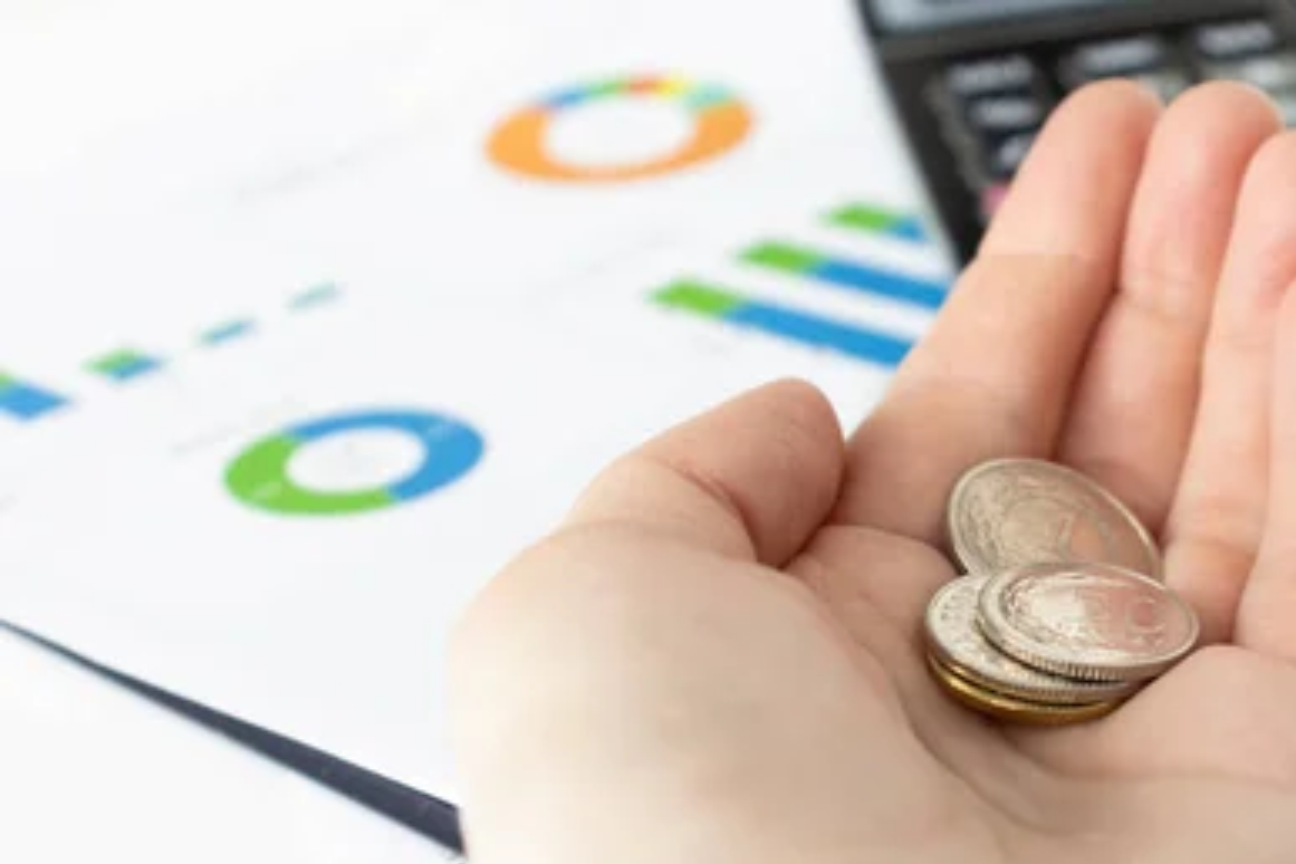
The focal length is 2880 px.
I'd like to know the distance between the coin @ [1086, 621] and the stack of coins @ [1049, 597]. I need it in inches.
Answer: I get 0.2 inches.
Need depth of the coin @ [1086, 621] from the camera. I need it in inches.
Answer: Somewhere near 11.8 inches.
width check, the stack of coins @ [1049, 597] vs 2 inches: is it wider
Yes or no?
Answer: No
So how long's the coin @ [1086, 621] (inches)?
Answer: Somewhere around 0.9 inches.
